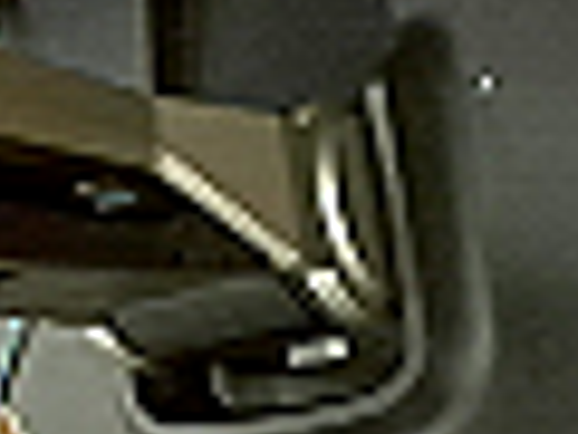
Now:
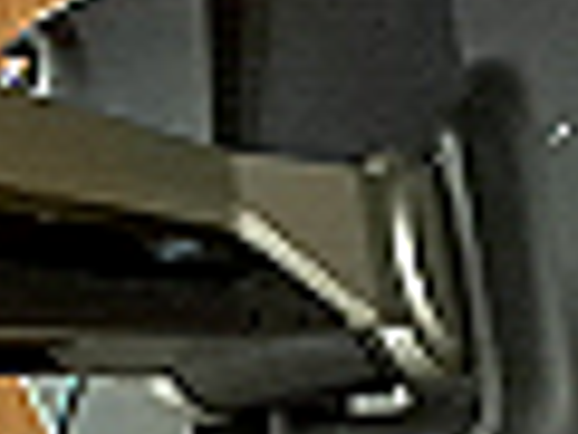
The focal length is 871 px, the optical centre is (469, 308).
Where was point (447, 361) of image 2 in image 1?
[370, 303]
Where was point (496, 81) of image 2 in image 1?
[422, 37]
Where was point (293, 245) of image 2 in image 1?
[216, 188]
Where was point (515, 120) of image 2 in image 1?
[439, 73]
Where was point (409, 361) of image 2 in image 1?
[333, 303]
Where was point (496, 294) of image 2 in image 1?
[420, 241]
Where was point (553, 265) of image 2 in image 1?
[476, 214]
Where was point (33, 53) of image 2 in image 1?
out of view
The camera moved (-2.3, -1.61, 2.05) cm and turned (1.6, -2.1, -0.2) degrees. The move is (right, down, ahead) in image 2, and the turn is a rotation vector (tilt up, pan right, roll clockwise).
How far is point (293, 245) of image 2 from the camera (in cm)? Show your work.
Same point in image 1: (216, 188)
Lens distortion: small
With the camera's turn undone = (216, 188) rotated by (-1.6, 2.1, 0.2) degrees = (251, 213)
Shift in x = 251 − 293 = -42 px
Pixels from centre = 251 − 469 = -218 px
Depth = (focal length × move right − pixels from centre × move ahead) ÷ shift = (871 × (-2.3) − (-218) × 2.05) ÷ (-42) = (-2003.3 − (-446.9)) ÷ (-42) = -1556.4 ÷ (-42) = 37.1 cm
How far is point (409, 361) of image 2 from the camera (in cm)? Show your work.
Same point in image 1: (333, 303)
Lens distortion: small
With the camera's turn undone = (333, 303) rotated by (-1.6, 2.1, 0.2) degrees = (365, 327)
Shift in x = 365 − 409 = -44 px
Pixels from centre = 365 − 469 = -104 px
Depth = (focal length × move right − pixels from centre × move ahead) ÷ shift = (871 × (-2.3) − (-104) × 2.05) ÷ (-44) = (-2003.3 − (-213.2)) ÷ (-44) = -1790.1 ÷ (-44) = 40.7 cm
